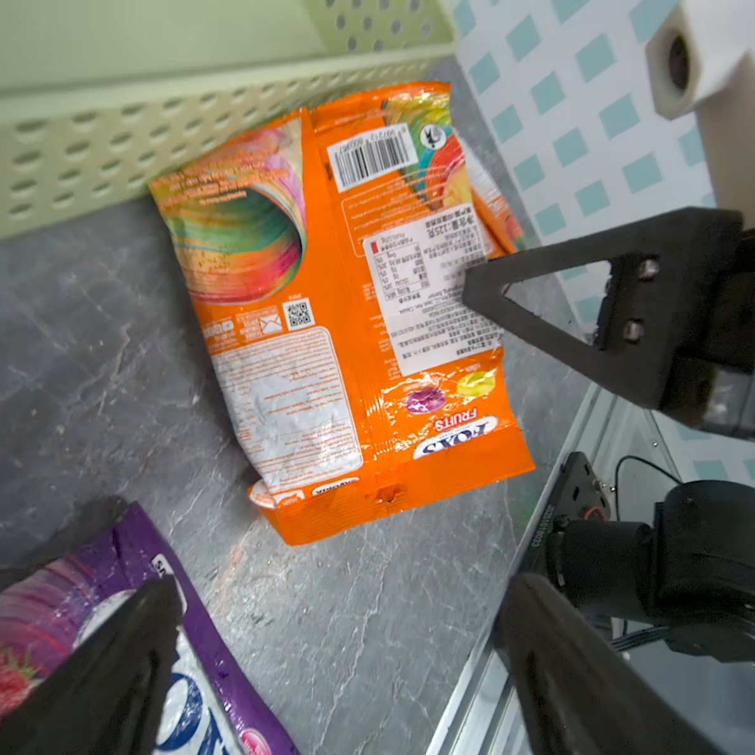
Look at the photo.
Q1. How long do you think the orange bag at (323, 221) is? [inches] Digits only.
A1. 6.8

Q2. The orange bag at (323, 221) less wide than 9 in? Yes or no?
A2. Yes

Q3. Distance between the orange bag at (323, 221) and the basket at (4, 116) please
[inches] Digits only.
A3. 4.3

